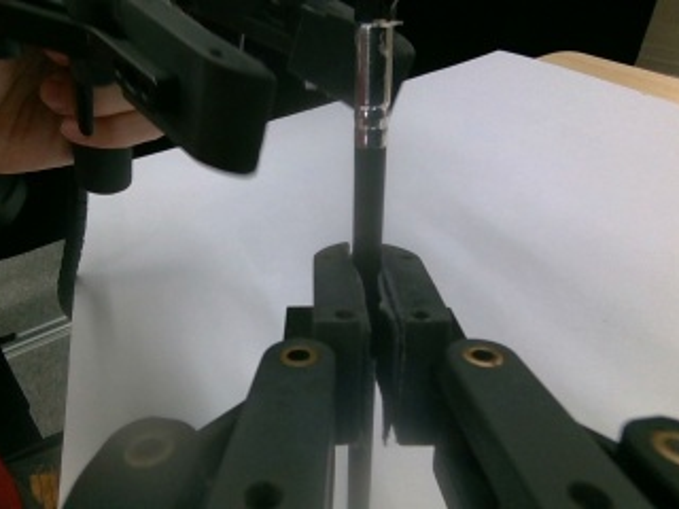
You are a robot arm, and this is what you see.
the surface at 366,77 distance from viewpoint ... 8 centimetres.
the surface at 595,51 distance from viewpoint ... 110 centimetres.
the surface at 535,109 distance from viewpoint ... 42 centimetres.
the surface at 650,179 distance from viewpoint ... 32 centimetres.
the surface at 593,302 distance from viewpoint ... 25 centimetres.
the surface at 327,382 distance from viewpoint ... 6 centimetres.
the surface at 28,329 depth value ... 124 centimetres.
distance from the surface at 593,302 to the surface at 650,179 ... 13 centimetres.
